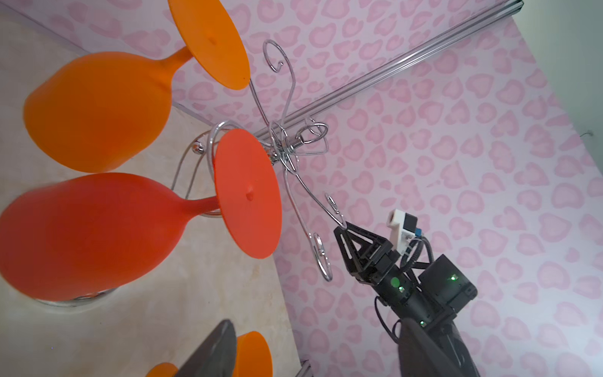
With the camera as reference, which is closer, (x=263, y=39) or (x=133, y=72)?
(x=133, y=72)

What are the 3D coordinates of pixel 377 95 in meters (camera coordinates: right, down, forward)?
(0.259, -0.295, 0.849)

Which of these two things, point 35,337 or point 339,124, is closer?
point 35,337

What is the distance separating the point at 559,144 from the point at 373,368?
79.3 cm

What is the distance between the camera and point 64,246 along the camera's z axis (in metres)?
0.168

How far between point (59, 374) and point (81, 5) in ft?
1.652

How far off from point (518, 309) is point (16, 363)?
956 millimetres

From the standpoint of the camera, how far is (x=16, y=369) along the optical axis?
27.6cm

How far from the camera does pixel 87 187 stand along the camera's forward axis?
17.6 centimetres

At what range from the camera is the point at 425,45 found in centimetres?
78.2

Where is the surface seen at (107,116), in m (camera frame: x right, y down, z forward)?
(-0.153, -0.053, 0.211)

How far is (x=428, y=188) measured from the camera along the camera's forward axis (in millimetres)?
764

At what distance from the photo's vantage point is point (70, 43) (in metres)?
0.468

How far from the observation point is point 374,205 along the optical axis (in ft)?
2.675

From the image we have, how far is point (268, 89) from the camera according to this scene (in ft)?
2.510

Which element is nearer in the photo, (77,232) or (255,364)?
(77,232)

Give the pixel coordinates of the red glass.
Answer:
(78, 236)

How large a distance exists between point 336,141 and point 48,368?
2.580 ft

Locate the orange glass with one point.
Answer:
(94, 111)
